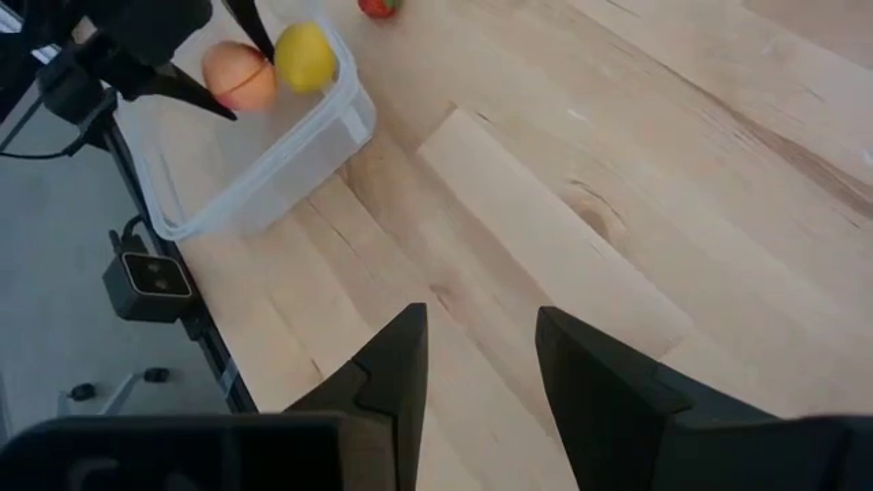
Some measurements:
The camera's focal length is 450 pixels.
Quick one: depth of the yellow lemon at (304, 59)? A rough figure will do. 31cm.
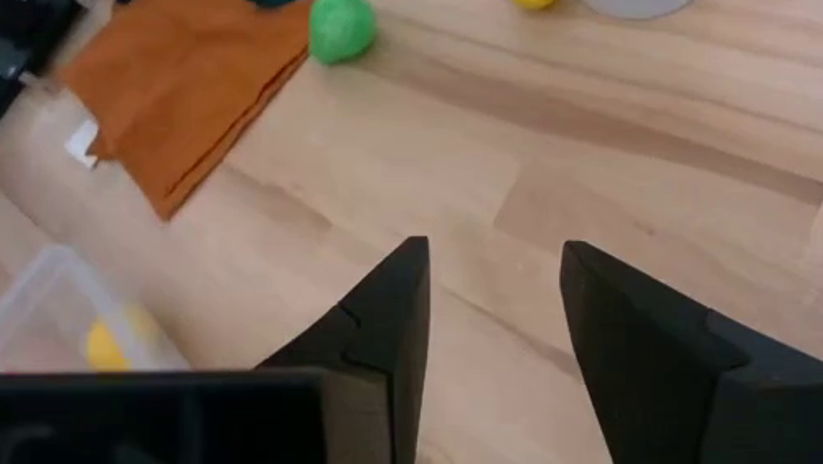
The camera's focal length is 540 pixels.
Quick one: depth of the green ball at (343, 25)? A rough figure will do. 39cm.
